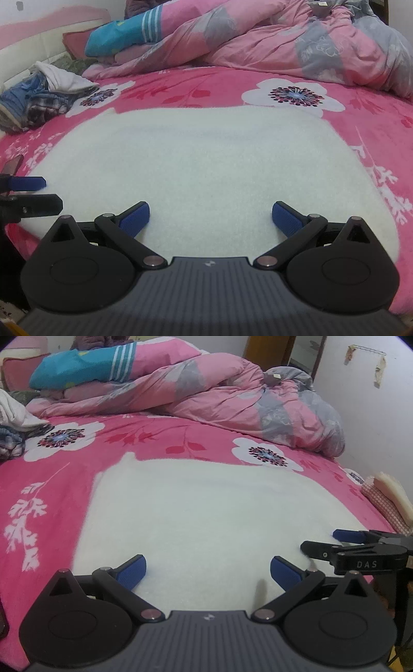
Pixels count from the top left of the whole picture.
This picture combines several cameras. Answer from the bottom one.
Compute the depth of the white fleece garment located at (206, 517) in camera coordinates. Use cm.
Close to 21.3 cm.

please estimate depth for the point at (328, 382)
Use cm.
Depth: 138.9 cm.

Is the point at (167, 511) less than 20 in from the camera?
Yes.

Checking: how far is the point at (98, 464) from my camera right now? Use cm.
I'd estimate 30.1 cm.

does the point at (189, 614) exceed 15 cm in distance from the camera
No.

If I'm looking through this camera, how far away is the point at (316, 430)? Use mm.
It's roughly 688 mm from the lens.

